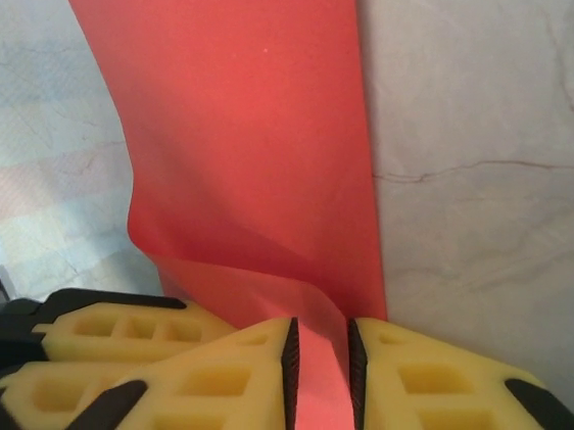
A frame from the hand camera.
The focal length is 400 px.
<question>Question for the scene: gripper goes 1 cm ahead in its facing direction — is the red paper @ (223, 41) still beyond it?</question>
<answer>Yes</answer>
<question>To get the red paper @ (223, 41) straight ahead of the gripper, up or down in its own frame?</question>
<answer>Up</answer>
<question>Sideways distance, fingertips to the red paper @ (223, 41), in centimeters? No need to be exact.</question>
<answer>2 cm to the left</answer>
